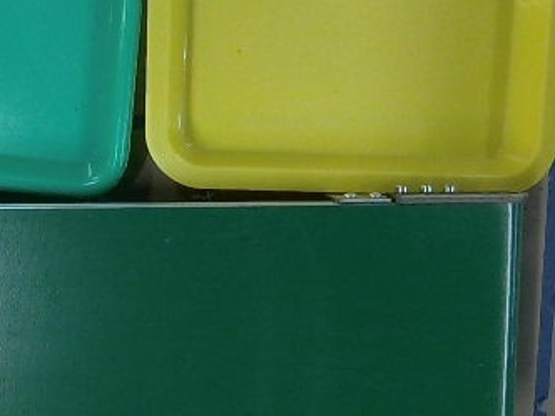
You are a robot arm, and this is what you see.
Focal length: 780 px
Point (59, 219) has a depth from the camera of 17.4 in.
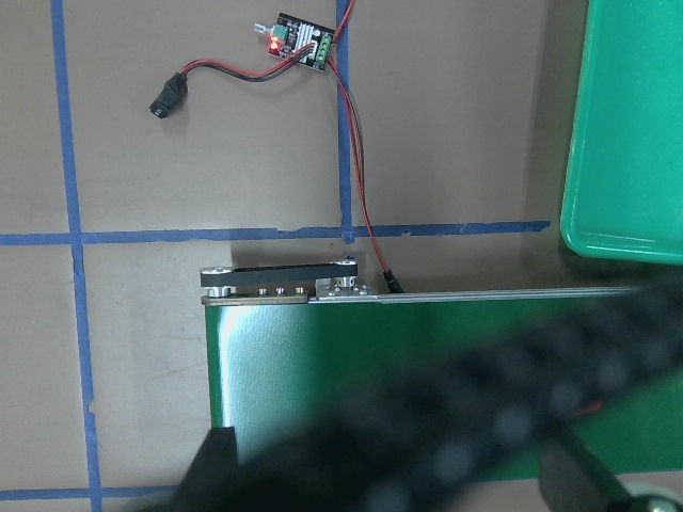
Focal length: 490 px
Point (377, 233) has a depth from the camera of 17.6 in.
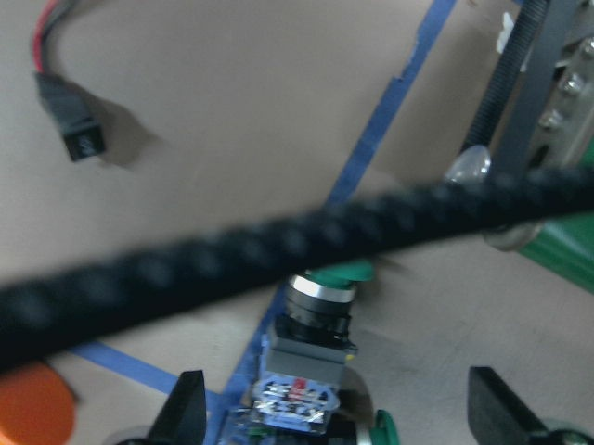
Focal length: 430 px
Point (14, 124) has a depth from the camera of 7.3 in.
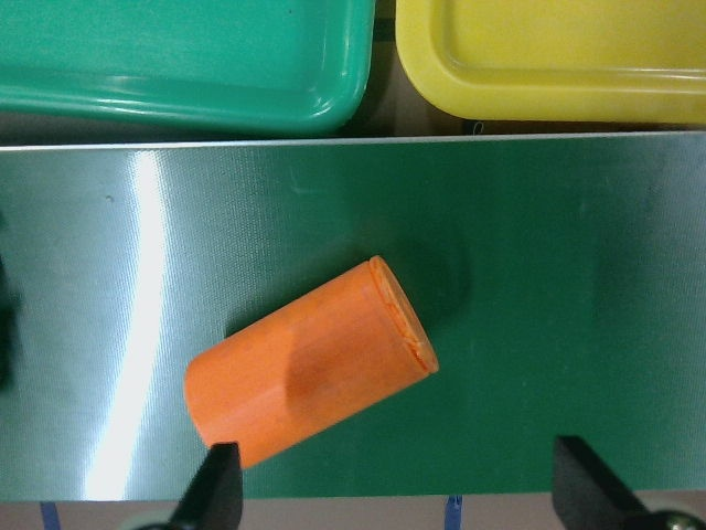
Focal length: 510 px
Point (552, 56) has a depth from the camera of 9.5 in.
